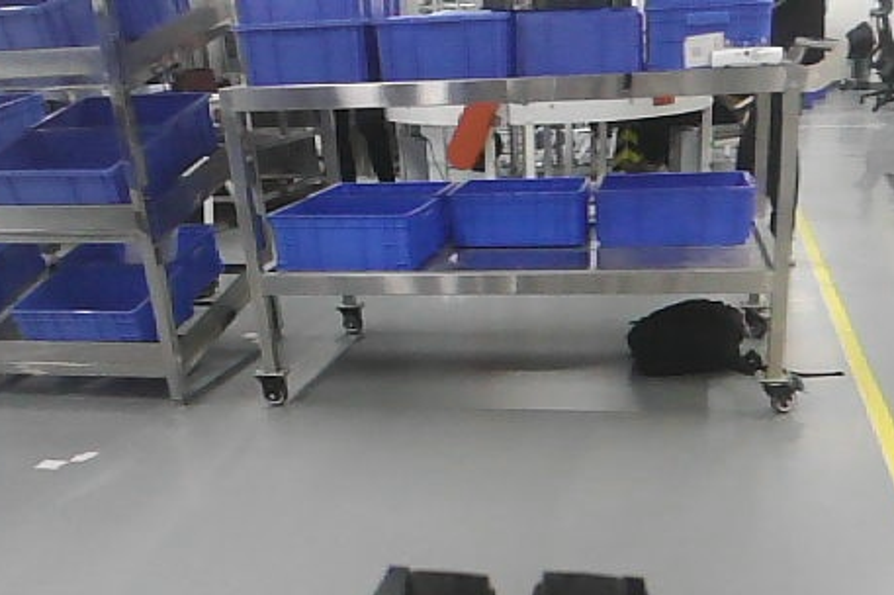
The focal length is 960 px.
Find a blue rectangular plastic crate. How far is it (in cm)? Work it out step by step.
Position in the image: (495, 214)
Edge pixels: (451, 214), (588, 211)
Apparent span = √((588 − 451)² + (214 − 211)²) = 137 px
Physical span ≈ 40.0 cm
Depth = focal length × physical span ÷ apparent span = 960 × 40.0 ÷ 137 = 280.3 cm
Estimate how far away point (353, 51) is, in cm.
242.2
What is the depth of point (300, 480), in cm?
225.4
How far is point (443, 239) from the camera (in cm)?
284.3
